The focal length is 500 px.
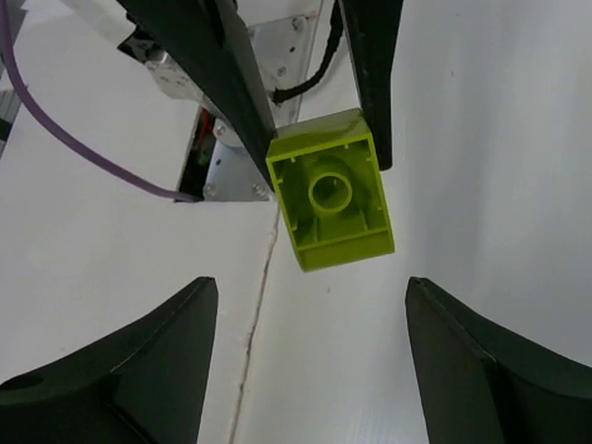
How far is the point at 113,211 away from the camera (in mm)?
556

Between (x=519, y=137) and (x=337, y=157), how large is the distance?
0.254m

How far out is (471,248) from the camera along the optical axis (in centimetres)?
34.4

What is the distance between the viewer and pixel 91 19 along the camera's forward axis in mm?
355

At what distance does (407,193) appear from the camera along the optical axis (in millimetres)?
384

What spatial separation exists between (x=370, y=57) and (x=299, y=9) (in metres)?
0.402

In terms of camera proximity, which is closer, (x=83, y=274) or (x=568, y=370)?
(x=568, y=370)

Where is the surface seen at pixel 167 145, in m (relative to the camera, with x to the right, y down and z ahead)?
(-0.139, -0.084, 0.545)

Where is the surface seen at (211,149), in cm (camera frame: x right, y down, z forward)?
(-8.5, -7.4, 50.8)

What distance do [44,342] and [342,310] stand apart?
13.90 inches

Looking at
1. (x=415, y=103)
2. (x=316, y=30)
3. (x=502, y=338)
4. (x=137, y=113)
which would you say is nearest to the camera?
(x=502, y=338)

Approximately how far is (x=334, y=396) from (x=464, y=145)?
212 mm

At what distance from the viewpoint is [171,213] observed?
50.6cm

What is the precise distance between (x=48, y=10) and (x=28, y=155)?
281 millimetres

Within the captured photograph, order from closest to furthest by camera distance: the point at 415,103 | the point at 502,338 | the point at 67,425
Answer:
the point at 67,425
the point at 502,338
the point at 415,103

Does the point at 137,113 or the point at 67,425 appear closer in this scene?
the point at 67,425

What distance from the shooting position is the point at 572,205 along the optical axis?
31.8 cm

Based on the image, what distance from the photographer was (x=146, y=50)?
373mm

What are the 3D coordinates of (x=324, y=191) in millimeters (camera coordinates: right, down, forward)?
(9, -10, 156)

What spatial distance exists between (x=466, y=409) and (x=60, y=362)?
7.4cm

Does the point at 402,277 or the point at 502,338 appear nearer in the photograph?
the point at 502,338

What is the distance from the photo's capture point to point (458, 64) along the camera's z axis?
1.305ft

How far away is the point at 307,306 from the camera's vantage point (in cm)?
39.8
